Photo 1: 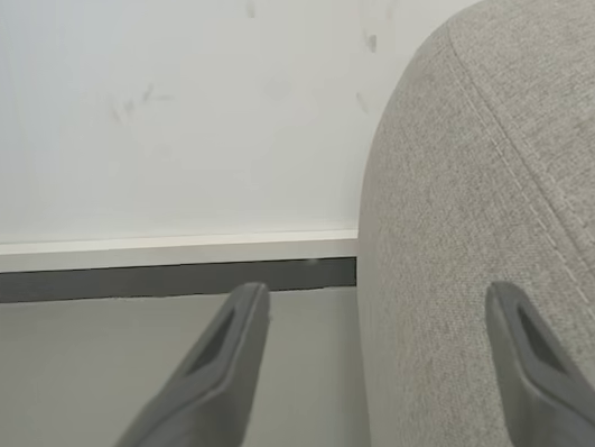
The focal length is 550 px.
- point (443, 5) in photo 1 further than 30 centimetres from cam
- Yes
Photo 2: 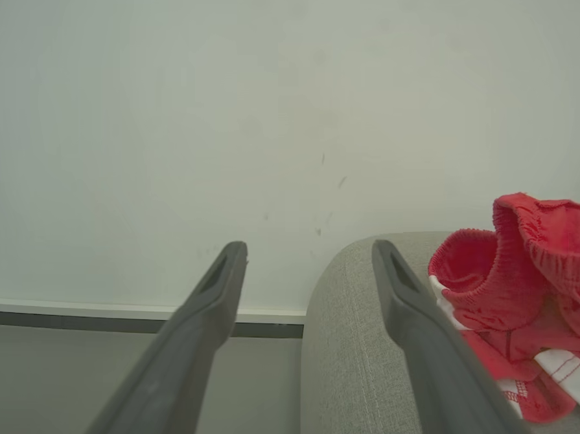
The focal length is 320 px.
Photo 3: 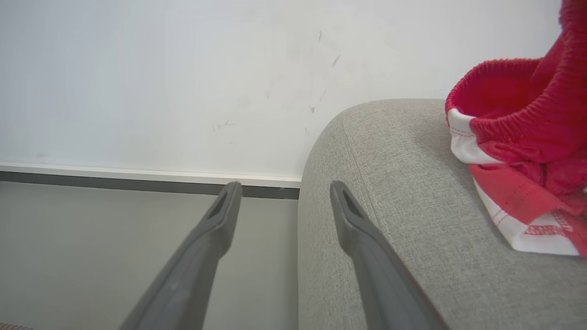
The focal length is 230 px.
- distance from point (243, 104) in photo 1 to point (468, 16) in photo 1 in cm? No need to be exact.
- Approximately 25 centimetres
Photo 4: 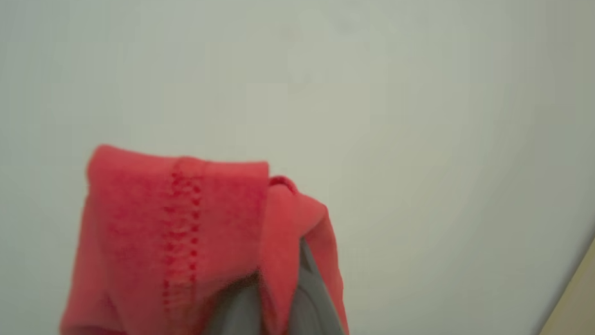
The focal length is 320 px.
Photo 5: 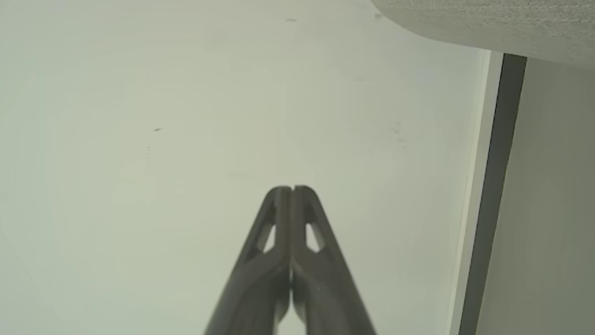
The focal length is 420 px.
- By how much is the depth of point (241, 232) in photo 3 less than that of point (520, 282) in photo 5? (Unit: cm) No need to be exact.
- 19 centimetres
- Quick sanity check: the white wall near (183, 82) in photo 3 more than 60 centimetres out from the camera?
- No
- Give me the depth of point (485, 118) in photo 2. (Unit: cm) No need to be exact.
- Approximately 45 centimetres
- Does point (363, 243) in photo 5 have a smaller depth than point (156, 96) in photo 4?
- No
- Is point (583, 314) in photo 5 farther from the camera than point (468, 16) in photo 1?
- Yes
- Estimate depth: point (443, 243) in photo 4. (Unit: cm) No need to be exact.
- Approximately 64 centimetres
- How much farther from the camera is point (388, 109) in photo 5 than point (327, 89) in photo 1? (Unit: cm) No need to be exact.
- 22 centimetres
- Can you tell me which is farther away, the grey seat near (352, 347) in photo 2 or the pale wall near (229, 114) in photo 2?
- The pale wall
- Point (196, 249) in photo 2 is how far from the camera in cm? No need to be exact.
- Approximately 57 centimetres
